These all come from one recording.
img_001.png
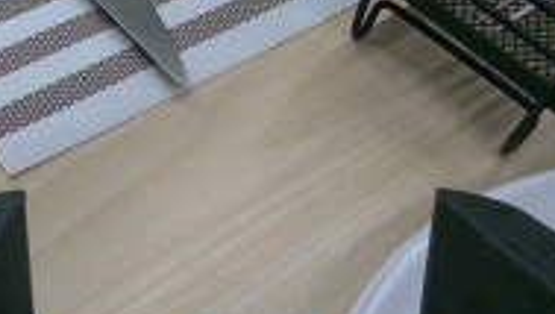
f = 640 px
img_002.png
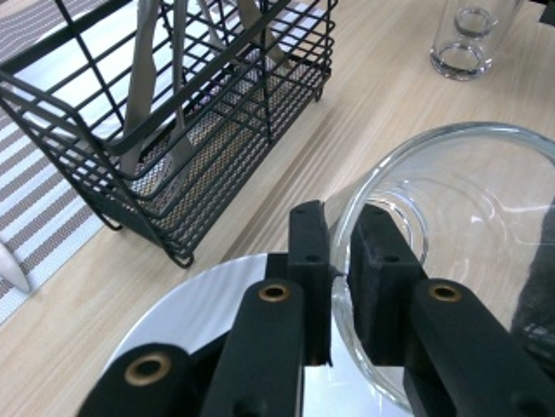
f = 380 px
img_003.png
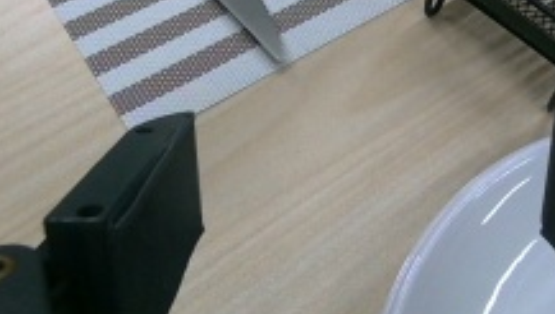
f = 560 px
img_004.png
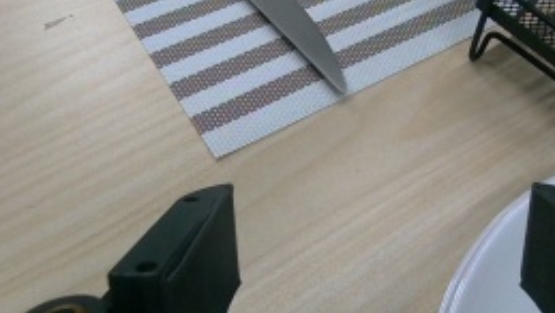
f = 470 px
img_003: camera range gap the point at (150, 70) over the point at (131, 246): 0.142 meters
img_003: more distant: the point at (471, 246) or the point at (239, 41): the point at (239, 41)
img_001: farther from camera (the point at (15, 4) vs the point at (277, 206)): the point at (15, 4)
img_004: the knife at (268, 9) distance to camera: 0.235 meters
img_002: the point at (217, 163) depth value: 0.301 meters
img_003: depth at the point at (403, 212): 0.181 meters
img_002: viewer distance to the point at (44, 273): 0.267 meters
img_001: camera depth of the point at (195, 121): 0.198 meters
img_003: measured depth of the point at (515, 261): 0.161 meters
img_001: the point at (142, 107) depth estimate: 0.198 meters
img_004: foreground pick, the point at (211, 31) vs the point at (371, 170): the point at (371, 170)
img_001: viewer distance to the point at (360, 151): 0.202 meters
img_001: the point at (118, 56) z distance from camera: 0.209 meters
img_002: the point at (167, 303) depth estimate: 0.227 meters
